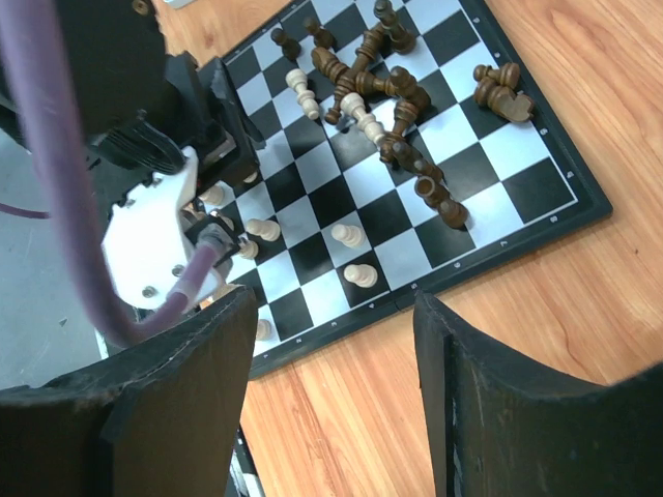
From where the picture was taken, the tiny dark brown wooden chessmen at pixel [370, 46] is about 32 cm away.
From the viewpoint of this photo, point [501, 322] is 28 cm away.
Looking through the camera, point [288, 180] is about 35 cm away.
